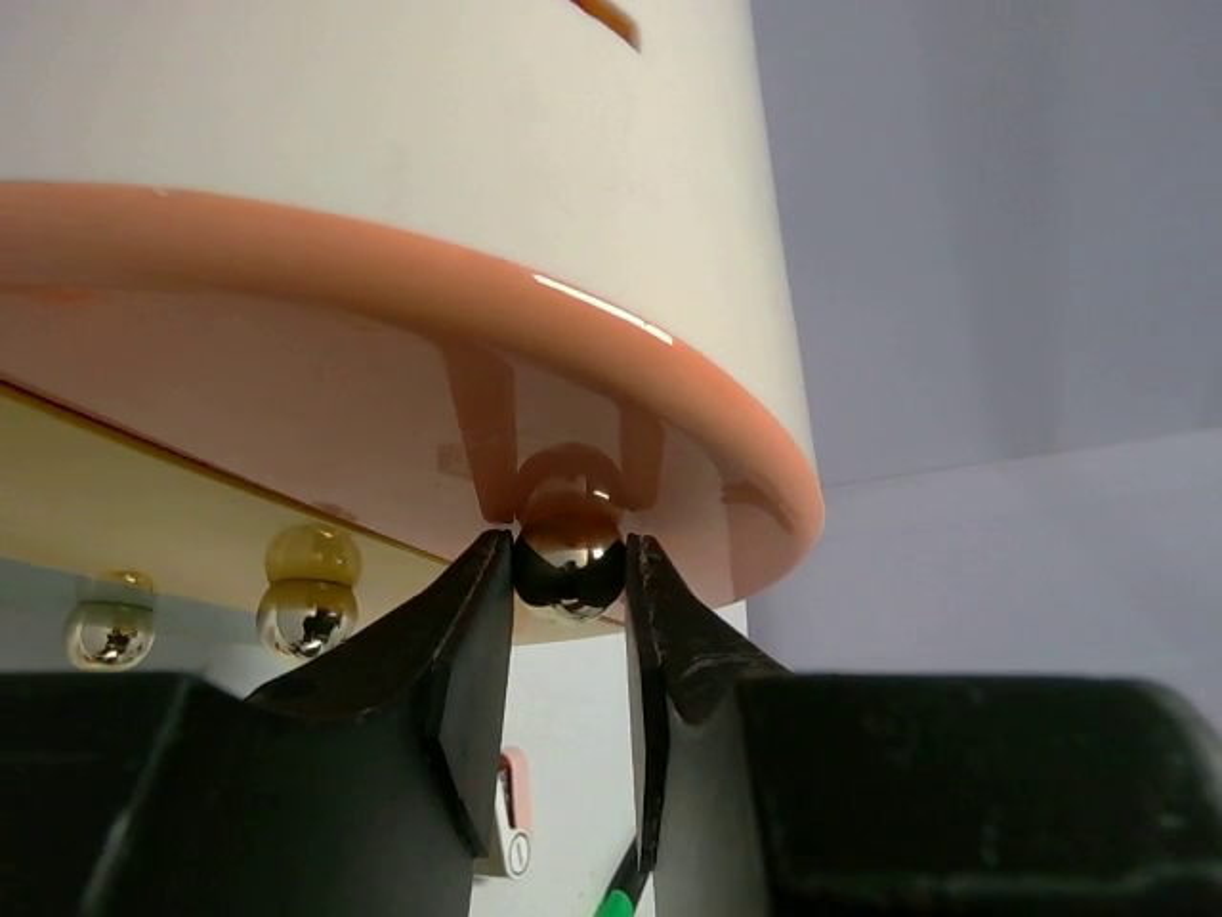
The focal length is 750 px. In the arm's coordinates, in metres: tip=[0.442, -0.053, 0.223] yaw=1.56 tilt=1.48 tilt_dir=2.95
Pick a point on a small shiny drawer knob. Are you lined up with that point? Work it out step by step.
Small shiny drawer knob: pixel (312, 562)
Spot straight below the gripper: (569, 550)
Offset right in the image: about -0.009 m
Offset up in the image: about 0.005 m
Image right, in the arm's axes = (cos(yaw), sin(yaw)) = (cos(1.56), sin(1.56)) = (0.011, 1.000)
Image up, in the arm's axes = (-sin(yaw), cos(yaw)) = (-1.000, 0.011)
Move = offset right * image right + offset up * image up = -0.009 * (0.011, 1.000) + 0.005 * (-1.000, 0.011) = (-0.005, -0.009) m
Goal = tip + move = (0.442, -0.053) + (-0.005, -0.009) = (0.437, -0.062) m
Distance to move = sqrt((-0.005)^2 + (-0.009)^2) = 0.010 m
Lined up (within 0.02 m)? 0.010 < 0.02, so yes
